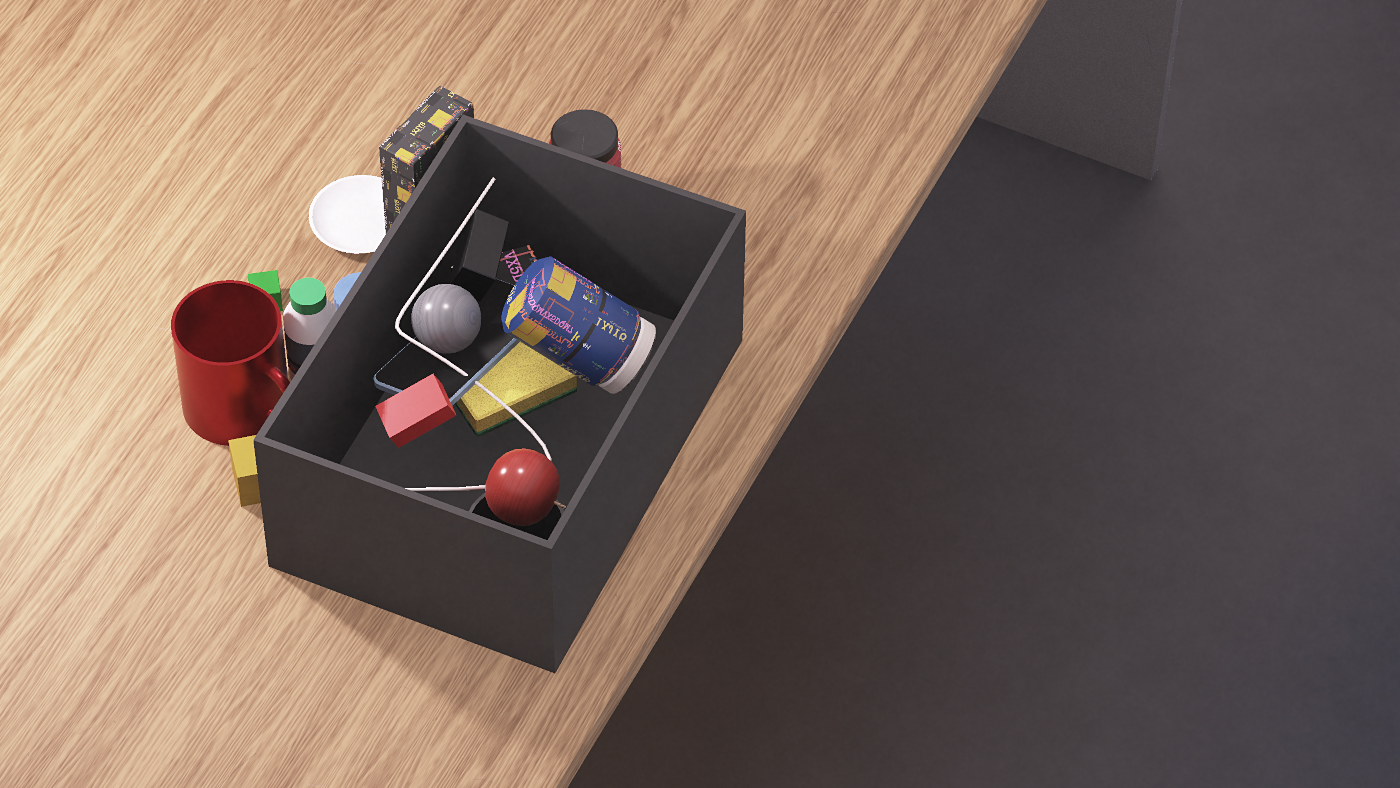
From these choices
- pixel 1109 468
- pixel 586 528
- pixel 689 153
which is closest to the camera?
pixel 586 528

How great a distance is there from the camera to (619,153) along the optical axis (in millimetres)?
3592

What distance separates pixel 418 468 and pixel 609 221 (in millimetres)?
265

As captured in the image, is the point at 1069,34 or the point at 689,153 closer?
the point at 689,153

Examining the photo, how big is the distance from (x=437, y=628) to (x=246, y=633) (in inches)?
6.10

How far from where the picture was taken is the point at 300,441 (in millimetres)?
3382

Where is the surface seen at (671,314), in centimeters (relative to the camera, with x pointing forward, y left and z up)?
(358.7, 2.5, 6.8)

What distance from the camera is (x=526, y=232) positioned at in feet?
11.77

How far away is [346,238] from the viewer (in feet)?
11.96

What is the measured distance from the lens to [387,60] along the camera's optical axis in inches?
148.86

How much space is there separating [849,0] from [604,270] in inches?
16.59

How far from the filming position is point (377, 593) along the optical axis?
11.119ft

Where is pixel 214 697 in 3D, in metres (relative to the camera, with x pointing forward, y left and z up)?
(3.348, 0.390, -0.244)

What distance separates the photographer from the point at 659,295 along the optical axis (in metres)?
3.57

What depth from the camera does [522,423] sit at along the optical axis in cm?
340.4

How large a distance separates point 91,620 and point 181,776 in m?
0.17

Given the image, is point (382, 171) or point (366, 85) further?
point (366, 85)
